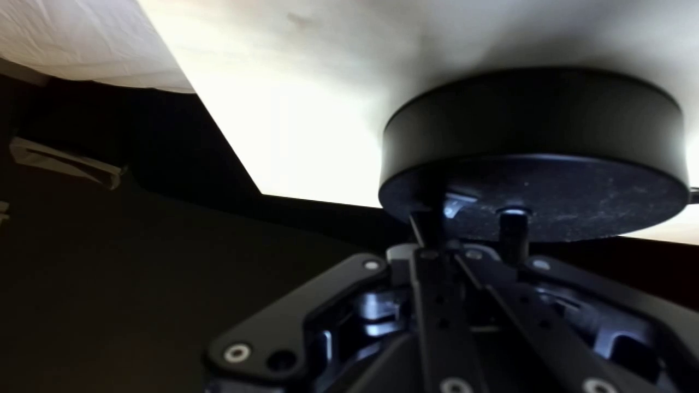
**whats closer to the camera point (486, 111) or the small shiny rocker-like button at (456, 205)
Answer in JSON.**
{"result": "point (486, 111)"}

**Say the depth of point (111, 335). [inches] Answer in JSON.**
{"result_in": 74.1}

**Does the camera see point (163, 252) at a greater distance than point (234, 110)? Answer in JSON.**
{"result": true}

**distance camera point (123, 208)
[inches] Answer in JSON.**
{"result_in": 80.6}

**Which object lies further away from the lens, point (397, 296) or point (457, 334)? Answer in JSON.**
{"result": "point (397, 296)"}

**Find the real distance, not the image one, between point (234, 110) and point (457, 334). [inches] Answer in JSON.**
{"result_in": 5.4}

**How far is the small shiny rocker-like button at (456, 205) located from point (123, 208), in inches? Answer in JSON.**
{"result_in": 88.1}

